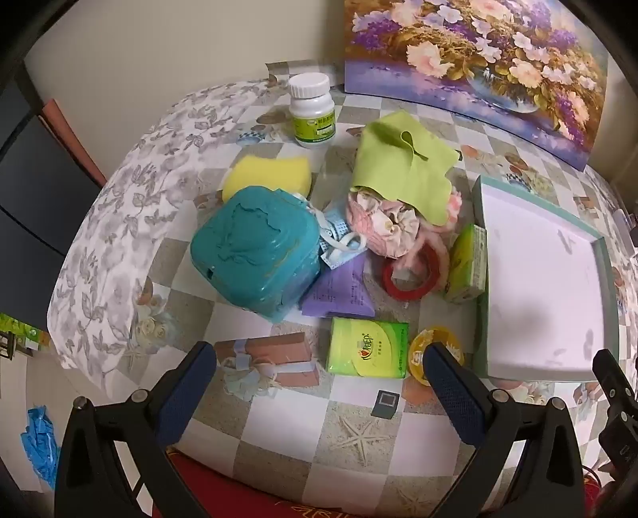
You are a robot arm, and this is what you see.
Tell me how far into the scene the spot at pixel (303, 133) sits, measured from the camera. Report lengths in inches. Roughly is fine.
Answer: The camera is 10 in from the spot at pixel (303, 133).
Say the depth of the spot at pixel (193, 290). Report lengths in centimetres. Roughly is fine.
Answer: 23 cm.
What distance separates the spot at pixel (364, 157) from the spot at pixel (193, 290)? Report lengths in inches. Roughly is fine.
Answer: Looks like 8 in.
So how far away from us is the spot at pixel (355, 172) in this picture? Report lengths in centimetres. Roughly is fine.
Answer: Around 16 cm.
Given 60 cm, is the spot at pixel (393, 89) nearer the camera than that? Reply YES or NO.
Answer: YES
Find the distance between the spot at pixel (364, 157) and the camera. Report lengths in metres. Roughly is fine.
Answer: Looks like 0.16 m.
